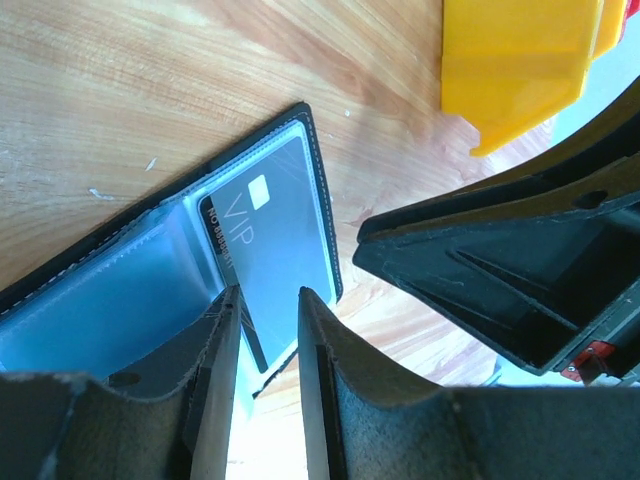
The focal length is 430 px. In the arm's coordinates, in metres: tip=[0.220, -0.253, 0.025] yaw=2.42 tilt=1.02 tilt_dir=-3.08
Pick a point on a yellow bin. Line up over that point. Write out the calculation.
Yellow bin: pixel (524, 45)
Where the gripper would land: (240, 286)
Offset right in the image ≈ 0.169 m
Offset up in the image ≈ 0.102 m
Image right, in the arm's axes = (cos(yaw), sin(yaw)) = (cos(2.42), sin(2.42)) = (-0.751, 0.661)
Image up, in the arm's axes = (-sin(yaw), cos(yaw)) = (-0.661, -0.751)
Move = offset right × image right + offset up × image up = 0.169 × (-0.751, 0.661) + 0.102 × (-0.661, -0.751) = (-0.194, 0.035) m
Goal = tip + move = (0.220, -0.253) + (-0.194, 0.035) = (0.026, -0.218) m
Length of the move = √((-0.194)² + 0.035²) = 0.197 m
Lined up before the move (within 0.02 m)? 0.197 ≥ 0.02, so no
